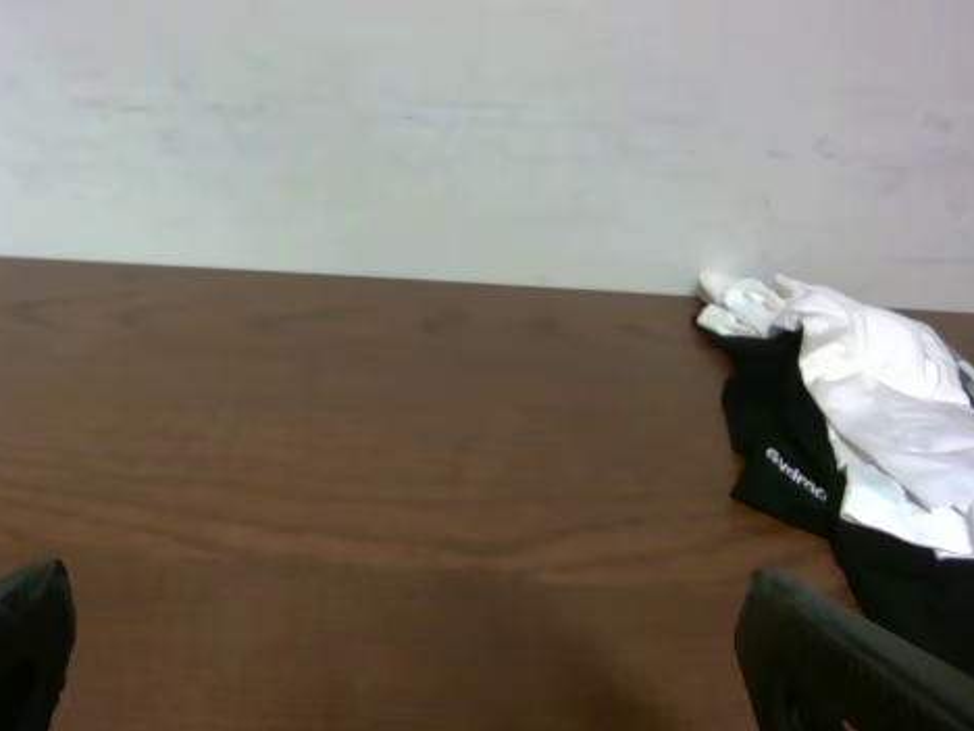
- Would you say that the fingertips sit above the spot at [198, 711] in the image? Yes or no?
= Yes
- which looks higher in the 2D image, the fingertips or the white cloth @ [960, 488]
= The white cloth @ [960, 488]
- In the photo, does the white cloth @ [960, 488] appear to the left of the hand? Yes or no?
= No
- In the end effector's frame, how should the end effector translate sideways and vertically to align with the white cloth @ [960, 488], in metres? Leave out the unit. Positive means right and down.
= (0.282, 0.125)
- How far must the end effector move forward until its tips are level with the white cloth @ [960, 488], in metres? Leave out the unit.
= 0.216
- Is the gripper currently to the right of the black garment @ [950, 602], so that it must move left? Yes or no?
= No
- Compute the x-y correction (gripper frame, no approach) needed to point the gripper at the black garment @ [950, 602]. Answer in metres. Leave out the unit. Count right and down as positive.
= (0.245, 0.149)
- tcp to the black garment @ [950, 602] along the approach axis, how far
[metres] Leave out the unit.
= 0.162
